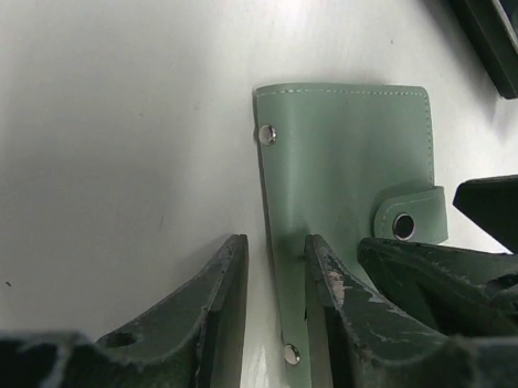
<question>Under 0.06 m from my fingertips to the grey-green card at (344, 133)?
A: No
B: Yes</question>
<answer>B</answer>
